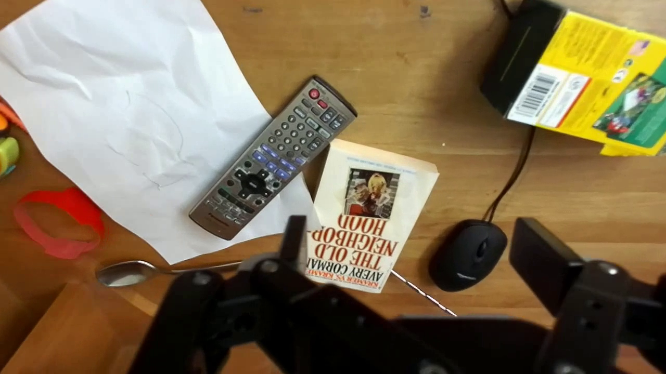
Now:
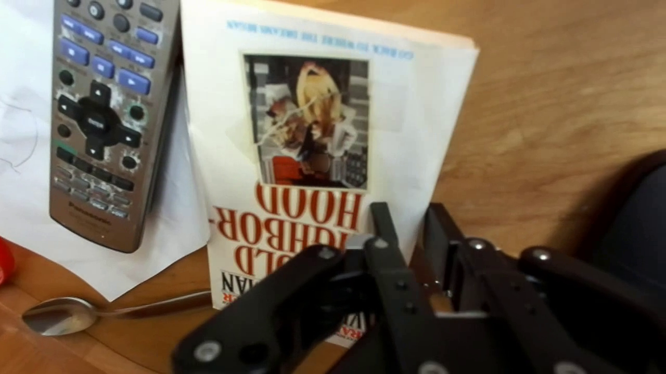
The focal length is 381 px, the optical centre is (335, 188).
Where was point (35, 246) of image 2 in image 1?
[134, 228]
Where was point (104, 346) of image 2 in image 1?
[144, 294]
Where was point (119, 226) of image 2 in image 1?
[233, 227]
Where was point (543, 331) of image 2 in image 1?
on the gripper
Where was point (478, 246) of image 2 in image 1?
on the gripper
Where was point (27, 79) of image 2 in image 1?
[206, 152]
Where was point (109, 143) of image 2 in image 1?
[253, 193]
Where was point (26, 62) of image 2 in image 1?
[211, 146]
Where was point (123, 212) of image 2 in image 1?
[240, 222]
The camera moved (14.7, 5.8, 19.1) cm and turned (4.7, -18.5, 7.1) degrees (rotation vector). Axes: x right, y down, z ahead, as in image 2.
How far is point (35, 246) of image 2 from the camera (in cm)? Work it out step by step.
In image 1: (134, 228)
Lens distortion: small
Without the rotation = (134, 228) rotated by (-4.7, 18.5, -7.1) degrees = (278, 270)
Parallax in x = 278 − 35 = 243 px
Pixels from centre = 278 − 335 = -57 px
Depth = (focal length × move right − pixels from centre × move ahead) / parallax = (381 × 14.7 − (-57) × 19.1) / 243 = (5600.7 − (-1088.7)) / 243 = 6689.4 / 243 = 27.5 cm
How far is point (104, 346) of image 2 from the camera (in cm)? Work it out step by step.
In image 1: (144, 294)
Lens distortion: small
Without the rotation = (144, 294) rotated by (-4.7, 18.5, -7.1) degrees = (292, 331)
Parallax in x = 292 − 104 = 188 px
Pixels from centre = 292 − 335 = -43 px
Depth = (focal length × move right − pixels from centre × move ahead) / parallax = (381 × 14.7 − (-43) × 19.1) / 188 = (5600.7 − (-821.3)) / 188 = 6422 / 188 = 34.2 cm
